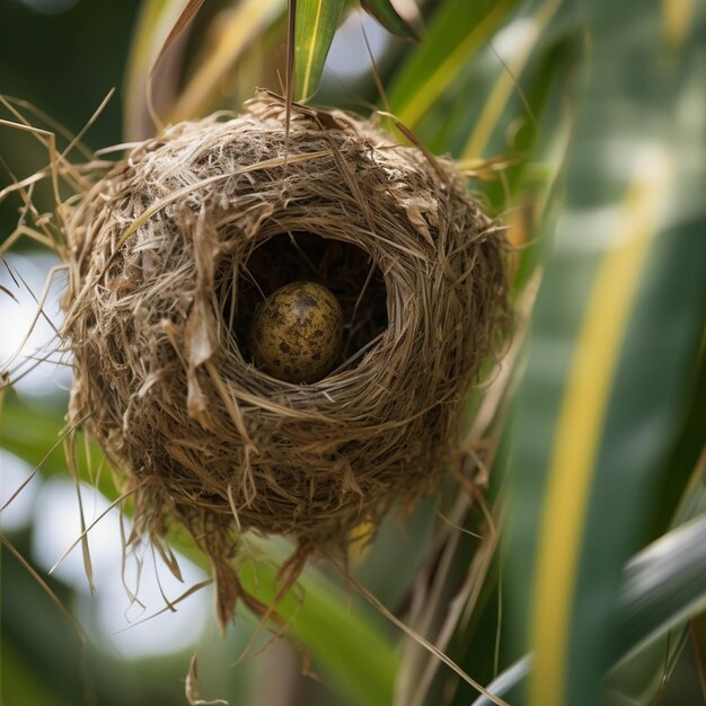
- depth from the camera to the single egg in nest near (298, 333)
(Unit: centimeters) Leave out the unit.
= 30.1
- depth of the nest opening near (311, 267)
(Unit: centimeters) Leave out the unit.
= 33.5
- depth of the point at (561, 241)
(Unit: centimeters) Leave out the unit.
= 25.1
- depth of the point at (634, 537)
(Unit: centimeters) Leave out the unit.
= 22.6
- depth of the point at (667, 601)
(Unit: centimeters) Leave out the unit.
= 25.9
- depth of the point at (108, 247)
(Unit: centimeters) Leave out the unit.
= 28.8
